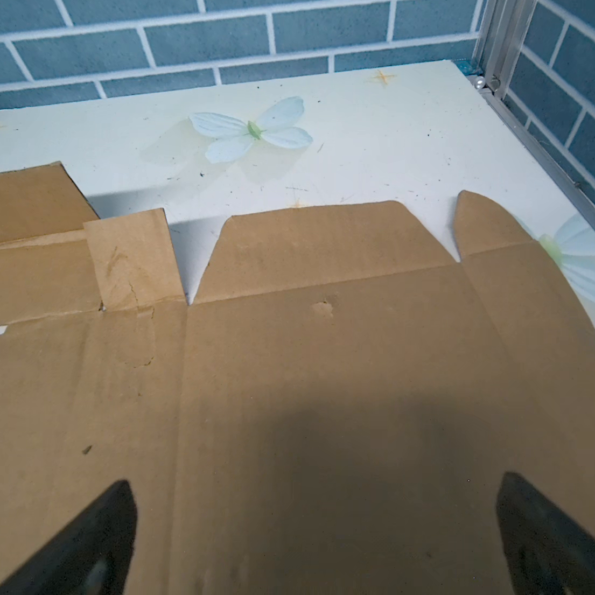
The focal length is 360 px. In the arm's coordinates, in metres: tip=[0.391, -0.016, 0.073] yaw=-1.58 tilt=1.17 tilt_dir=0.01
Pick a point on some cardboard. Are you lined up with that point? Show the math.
Cardboard: at (314, 416)
Going straight down, the gripper lands at: (316, 536)
Error right in the image ≈ 0.000 m
Error up in the image ≈ 0.043 m
Image right, in the arm's axes = (cos(yaw), sin(yaw)) = (cos(-1.58), sin(-1.58)) = (-0.009, -1.000)
Image up, in the arm's axes = (-sin(yaw), cos(yaw)) = (1.000, -0.009)
Move = error right · image right + error up · image up = 0.000 · (-0.009, -1.000) + 0.043 · (1.000, -0.009) = (0.043, 0.000) m
New position = tip + move = (0.391, -0.016) + (0.043, 0.000) = (0.434, -0.016) m
Distance to move = √(0.043² + 0.000²) = 0.043 m
Lined up (within 0.02 m)? 0.043 ≥ 0.02, so no
